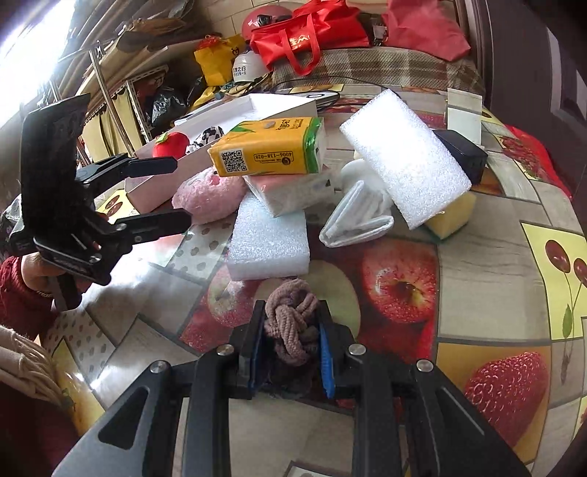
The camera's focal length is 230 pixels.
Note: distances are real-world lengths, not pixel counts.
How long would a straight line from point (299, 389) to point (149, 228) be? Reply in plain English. I'd say 12.5 centimeters.
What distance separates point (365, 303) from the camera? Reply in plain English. I'd estimate 12.5 centimeters.
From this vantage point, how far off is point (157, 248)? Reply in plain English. Close to 20.1 centimeters.
